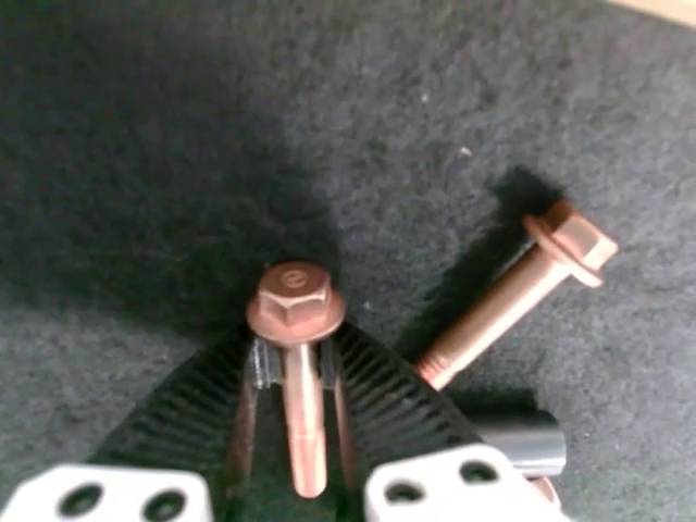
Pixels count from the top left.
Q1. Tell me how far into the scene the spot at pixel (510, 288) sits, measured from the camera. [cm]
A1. 10.8 cm or so.

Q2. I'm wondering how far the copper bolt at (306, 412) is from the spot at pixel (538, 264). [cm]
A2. Around 6.3 cm, point to point.

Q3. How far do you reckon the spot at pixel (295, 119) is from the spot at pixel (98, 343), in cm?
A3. I get 7.3 cm.

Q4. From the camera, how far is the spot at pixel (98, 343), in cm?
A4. It's 12.0 cm away.

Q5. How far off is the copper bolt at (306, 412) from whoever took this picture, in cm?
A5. Maybe 11.8 cm.

